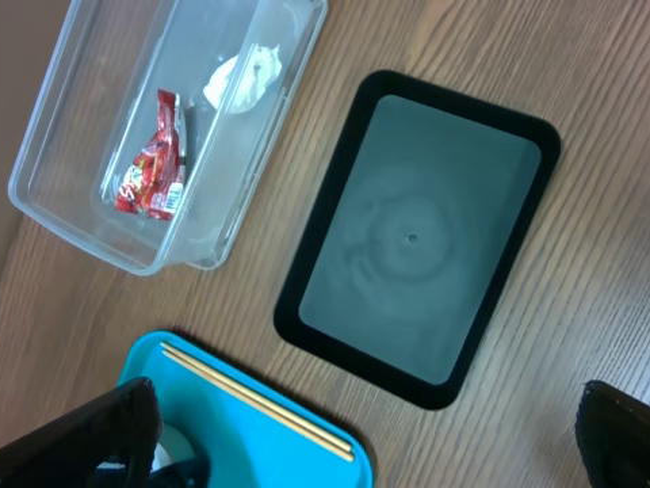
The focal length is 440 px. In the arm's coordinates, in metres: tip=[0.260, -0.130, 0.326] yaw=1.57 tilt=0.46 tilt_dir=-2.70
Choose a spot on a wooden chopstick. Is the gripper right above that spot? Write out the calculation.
Wooden chopstick: pixel (268, 407)
Spot straight below the gripper: (440, 274)
Error right in the picture ≈ -0.176 m
Error up in the picture ≈ -0.144 m
Picture right, in the arm's axes = (cos(yaw), sin(yaw)) = (cos(1.57), sin(1.57)) = (0.001, 1.000)
Picture up, in the arm's axes = (-sin(yaw), cos(yaw)) = (-1.000, 0.001)
Move = error right · picture right + error up · picture up = -0.176 · (0.001, 1.000) + (-0.144) · (-1.000, 0.001) = (0.144, -0.176) m
New position = tip + move = (0.260, -0.130) + (0.144, -0.176) = (0.404, -0.306) m
Length of the move = √(0.144² + (-0.176)²) = 0.227 m
Lined up (within 0.02 m)? 0.227 ≥ 0.02, so no
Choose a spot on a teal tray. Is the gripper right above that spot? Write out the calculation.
Teal tray: pixel (263, 456)
Spot straight below the gripper: (440, 274)
Error right in the picture ≈ -0.185 m
Error up in the picture ≈ -0.200 m
Picture right, in the arm's axes = (cos(yaw), sin(yaw)) = (cos(1.57), sin(1.57)) = (0.001, 1.000)
Picture up, in the arm's axes = (-sin(yaw), cos(yaw)) = (-1.000, 0.001)
Move = error right · picture right + error up · picture up = -0.185 · (0.001, 1.000) + (-0.200) · (-1.000, 0.001) = (0.200, -0.185) m
New position = tip + move = (0.260, -0.130) + (0.200, -0.185) = (0.460, -0.315) m
Length of the move = √(0.200² + (-0.185)²) = 0.272 m
Lined up (within 0.02 m)? 0.272 ≥ 0.02, so no
